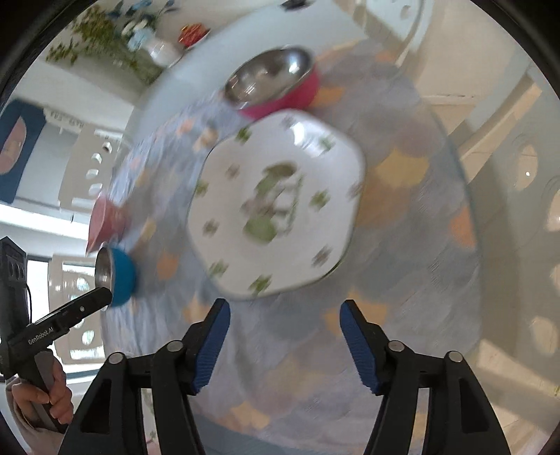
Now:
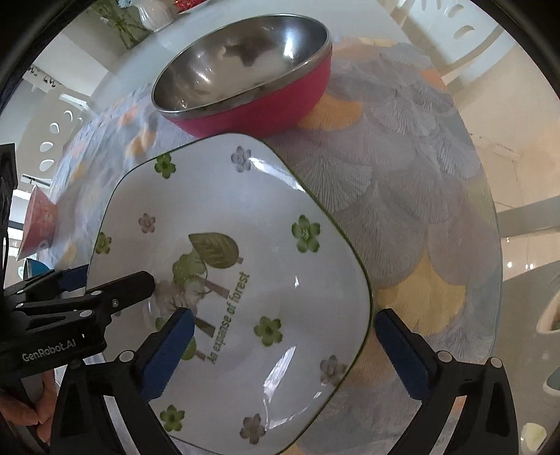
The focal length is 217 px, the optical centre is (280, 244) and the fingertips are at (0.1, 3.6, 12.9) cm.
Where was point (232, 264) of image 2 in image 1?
[293, 173]
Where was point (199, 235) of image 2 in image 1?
[269, 166]
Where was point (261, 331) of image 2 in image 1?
[318, 199]
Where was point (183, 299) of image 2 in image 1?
[264, 203]
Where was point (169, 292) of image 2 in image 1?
[254, 203]
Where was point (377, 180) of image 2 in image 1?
[358, 119]
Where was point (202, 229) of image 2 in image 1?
[270, 163]
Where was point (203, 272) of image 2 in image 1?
[276, 184]
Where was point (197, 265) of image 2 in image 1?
[272, 181]
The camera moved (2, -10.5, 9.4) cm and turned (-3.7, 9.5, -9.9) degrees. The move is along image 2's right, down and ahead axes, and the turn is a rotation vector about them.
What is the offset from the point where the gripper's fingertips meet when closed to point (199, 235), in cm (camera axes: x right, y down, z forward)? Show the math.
In image 1: (269, 166)
Lens distortion: too large to triangulate
Depth ≈ 13.1 cm
Right of the camera ≈ -5.1 cm
Down from the camera ≈ -0.6 cm
From the fingertips = (right, down, depth) − fingertips = (-5.1, -0.6, 13.1) − (0.1, 3.6, 12.9) = (-5.2, -4.2, 0.2) cm
Would closing now pinch that exact spot? no
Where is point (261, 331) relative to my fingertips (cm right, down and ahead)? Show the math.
In image 1: (318, 199)
Lens distortion: small
With the camera's turn undone = (318, 199) rotated by (3.7, -9.5, 9.9) degrees = (290, 189)
Disparity in y = 189 − 331 = -142 px
Pixels from centre = 189 − 244 = -55 px
Depth = (focal length × move down − pixels from centre × move ahead) / disparity = (217 × (-10.5) − (-55) × 9.4) / (-142) = (-2278.5 − (-517)) / (-142) = -1761.5 / (-142) = 12.4 cm
Right of the camera ≈ -1.2 cm
Down from the camera ≈ 5.3 cm
From the fingertips = (right, down, depth) − fingertips = (-1.2, 5.3, 12.4) − (0.1, 3.6, 12.9) = (-1.3, 1.7, -0.5) cm
Would closing now pinch that exact spot? maybe
